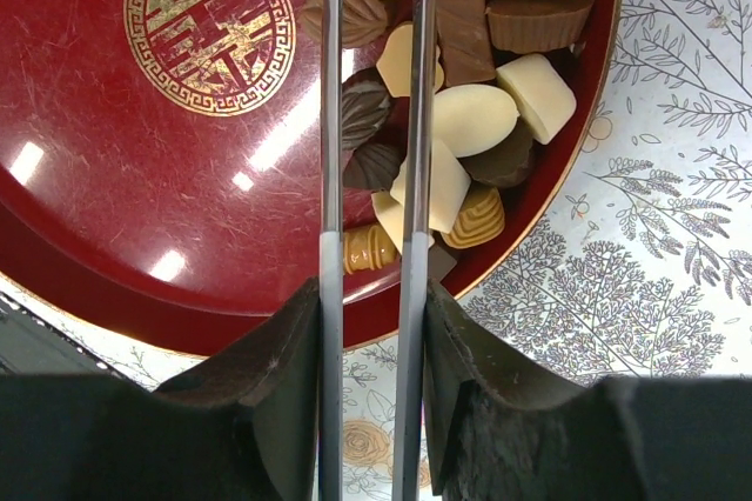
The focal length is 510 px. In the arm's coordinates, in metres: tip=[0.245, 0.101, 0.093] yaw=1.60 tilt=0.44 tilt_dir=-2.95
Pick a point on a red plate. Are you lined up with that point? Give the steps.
Red plate: at (95, 92)
Going straight down, the gripper lands at: (386, 202)
Error right in the image ~ -0.128 m
Error up in the image ~ 0.040 m
Image right, in the arm's axes = (cos(yaw), sin(yaw)) = (cos(1.60), sin(1.60)) = (-0.029, 1.000)
Image up, in the arm's axes = (-sin(yaw), cos(yaw)) = (-1.000, -0.029)
Move = error right * image right + error up * image up = -0.128 * (-0.029, 1.000) + 0.040 * (-1.000, -0.029) = (-0.036, -0.129) m
New position = tip + move = (0.245, 0.101) + (-0.036, -0.129) = (0.209, -0.028) m
Distance to move = sqrt((-0.036)**2 + (-0.129)**2) = 0.134 m
Lined up (within 0.02 m)? 0.134 >= 0.02, so no
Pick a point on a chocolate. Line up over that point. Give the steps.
Chocolate: at (463, 29)
Going straight down, the gripper lands at: (386, 202)
Error right in the image ~ 0.027 m
Error up in the image ~ 0.065 m
Image right, in the arm's axes = (cos(yaw), sin(yaw)) = (cos(1.60), sin(1.60)) = (-0.029, 1.000)
Image up, in the arm's axes = (-sin(yaw), cos(yaw)) = (-1.000, -0.029)
Move = error right * image right + error up * image up = 0.027 * (-0.029, 1.000) + 0.065 * (-1.000, -0.029) = (-0.066, 0.025) m
New position = tip + move = (0.245, 0.101) + (-0.066, 0.025) = (0.179, 0.126) m
Distance to move = sqrt((-0.066)**2 + 0.025**2) = 0.071 m
Already lined up (within 0.02 m)? 0.071 >= 0.02, so no
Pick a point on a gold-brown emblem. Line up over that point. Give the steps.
Gold-brown emblem: at (210, 19)
Going straight down, the gripper lands at: (386, 202)
Error right in the image ~ -0.072 m
Error up in the image ~ 0.068 m
Image right, in the arm's axes = (cos(yaw), sin(yaw)) = (cos(1.60), sin(1.60)) = (-0.029, 1.000)
Image up, in the arm's axes = (-sin(yaw), cos(yaw)) = (-1.000, -0.029)
Move = error right * image right + error up * image up = -0.072 * (-0.029, 1.000) + 0.068 * (-1.000, -0.029) = (-0.066, -0.074) m
New position = tip + move = (0.245, 0.101) + (-0.066, -0.074) = (0.179, 0.027) m
Distance to move = sqrt((-0.066)**2 + (-0.074)**2) = 0.099 m
Already lined up (within 0.02 m)? 0.099 >= 0.02, so no
